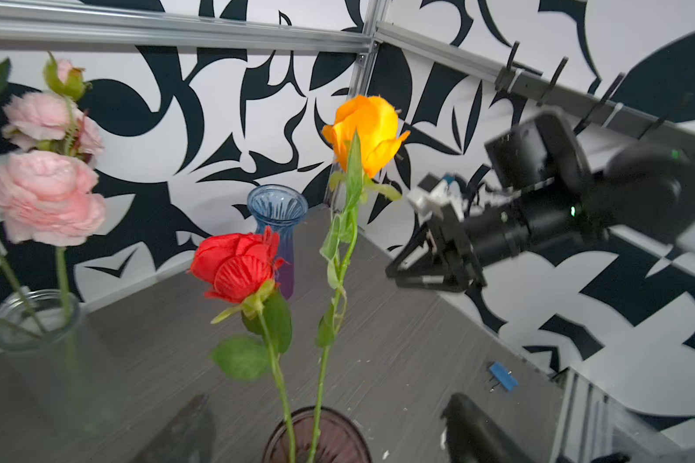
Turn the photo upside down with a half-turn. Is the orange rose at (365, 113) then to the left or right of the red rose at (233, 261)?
left
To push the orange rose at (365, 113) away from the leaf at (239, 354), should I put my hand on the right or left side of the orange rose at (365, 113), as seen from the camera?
left
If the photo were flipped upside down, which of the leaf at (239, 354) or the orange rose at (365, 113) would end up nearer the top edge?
the leaf
